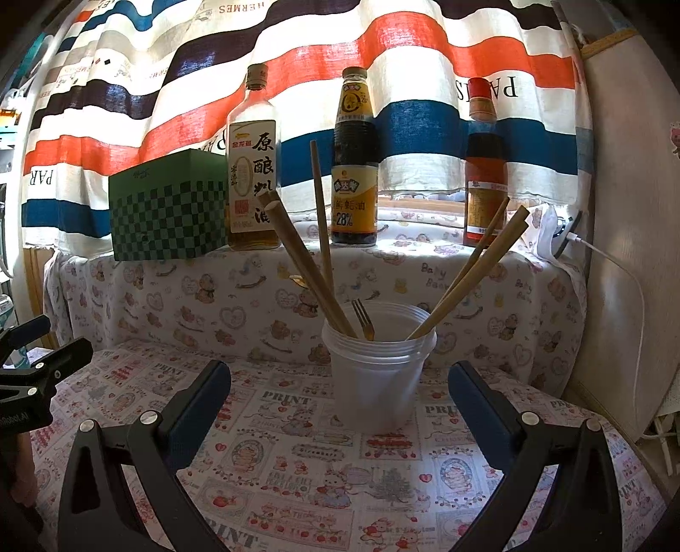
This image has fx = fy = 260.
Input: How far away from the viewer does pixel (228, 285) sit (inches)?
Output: 11.8 in
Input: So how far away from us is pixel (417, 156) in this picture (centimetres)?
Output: 24.6 cm
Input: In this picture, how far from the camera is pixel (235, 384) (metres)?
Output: 0.276 m
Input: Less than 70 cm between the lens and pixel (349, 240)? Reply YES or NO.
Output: YES
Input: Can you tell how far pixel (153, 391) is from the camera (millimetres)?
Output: 236 mm
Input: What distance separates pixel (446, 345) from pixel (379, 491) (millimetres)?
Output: 202 mm
